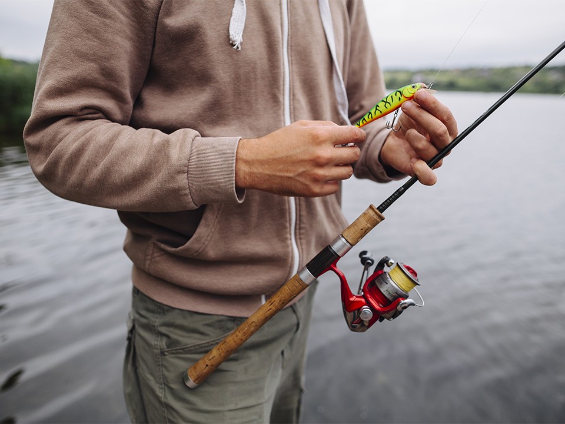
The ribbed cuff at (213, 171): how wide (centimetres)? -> 7.8 cm
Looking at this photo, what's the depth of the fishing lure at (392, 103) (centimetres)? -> 70.6 cm
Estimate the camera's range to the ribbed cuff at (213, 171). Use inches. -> 25.3 in
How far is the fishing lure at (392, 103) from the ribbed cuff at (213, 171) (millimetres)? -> 251 mm
